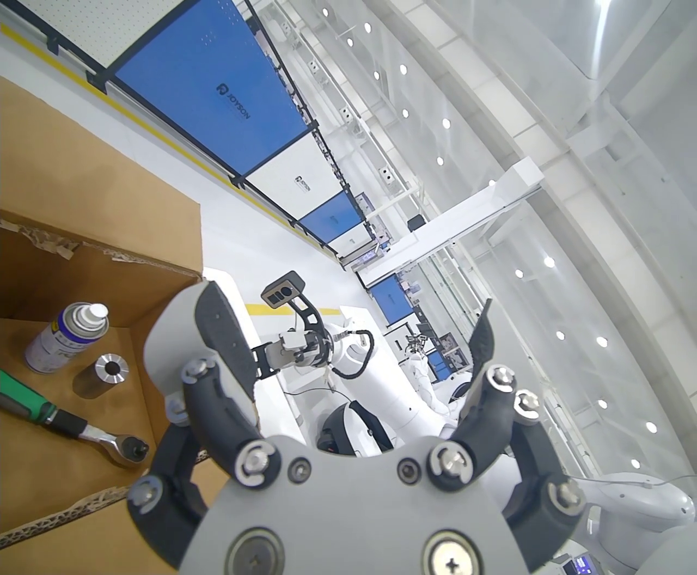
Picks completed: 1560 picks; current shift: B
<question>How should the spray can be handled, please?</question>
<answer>Grip it gently around its body, keep it upright and avoid pressing the top.</answer>
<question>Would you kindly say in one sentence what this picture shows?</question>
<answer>It shows a view past a robot gripper towards an open cardboard box of tools and parts in a large, bright hall with white robotic equipment.</answer>
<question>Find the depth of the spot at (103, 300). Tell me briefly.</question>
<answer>The spot at (103, 300) is at a depth of 31.6 centimetres.</answer>
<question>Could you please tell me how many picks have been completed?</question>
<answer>1560 picks have been completed.</answer>
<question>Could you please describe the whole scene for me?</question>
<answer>A gripper with dark, jointed fingers is in the foreground, beside an open cardboard box holding a spray can, a hollow metal cylinder and a green-handled ratchet tool. Behind it is a bright indoor hall with white robot arms, blue and white panels, and many ceiling lights.</answer>
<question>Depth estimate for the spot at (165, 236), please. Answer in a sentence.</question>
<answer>The distance between the camera and the spot at (165, 236) comes out to 32.7 centimetres.</answer>
